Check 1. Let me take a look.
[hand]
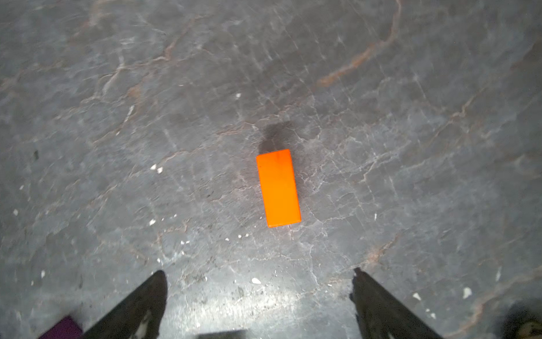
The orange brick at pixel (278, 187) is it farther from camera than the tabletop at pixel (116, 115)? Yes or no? no
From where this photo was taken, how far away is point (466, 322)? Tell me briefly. Measured from the camera, point (466, 322) is 20.1 cm away.
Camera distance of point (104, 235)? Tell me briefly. The range from the camera to point (104, 235) is 19.8 cm.
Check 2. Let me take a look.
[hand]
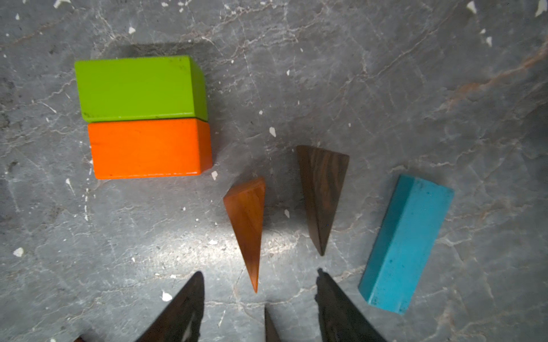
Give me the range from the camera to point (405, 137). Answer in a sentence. From where the picture was taken, point (405, 137) is about 13.7 cm away.
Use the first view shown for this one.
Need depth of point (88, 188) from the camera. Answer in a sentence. The estimated depth of point (88, 188) from the camera is 19.6 cm.
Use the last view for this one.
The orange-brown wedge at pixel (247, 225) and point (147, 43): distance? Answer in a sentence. Point (147, 43) lies at a distance from the orange-brown wedge at pixel (247, 225) of about 12.8 cm.
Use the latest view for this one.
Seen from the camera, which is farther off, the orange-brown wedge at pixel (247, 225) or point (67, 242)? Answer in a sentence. Between the orange-brown wedge at pixel (247, 225) and point (67, 242), the object deeper in the scene is point (67, 242).
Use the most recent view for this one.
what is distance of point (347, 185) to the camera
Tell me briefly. The camera is separated from point (347, 185) by 14.1 cm.
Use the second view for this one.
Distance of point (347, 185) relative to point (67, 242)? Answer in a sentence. Measured in 3D, the distance from point (67, 242) to point (347, 185) is 21.0 cm.
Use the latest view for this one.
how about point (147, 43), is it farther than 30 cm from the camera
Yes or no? no
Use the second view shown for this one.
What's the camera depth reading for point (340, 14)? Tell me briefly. The camera is separated from point (340, 14) by 12.7 cm.
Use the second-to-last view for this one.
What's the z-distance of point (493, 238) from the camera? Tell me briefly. Point (493, 238) is at a depth of 19.7 cm.
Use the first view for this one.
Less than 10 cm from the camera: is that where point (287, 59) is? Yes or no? no
